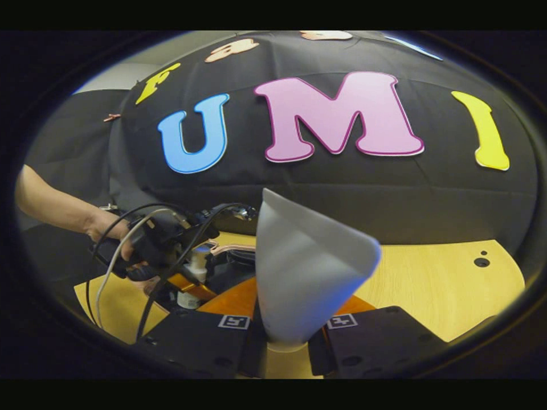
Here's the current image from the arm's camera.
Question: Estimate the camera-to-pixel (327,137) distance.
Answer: 372 mm

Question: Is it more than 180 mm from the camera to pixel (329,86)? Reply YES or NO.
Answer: YES

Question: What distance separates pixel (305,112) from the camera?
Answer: 374 mm

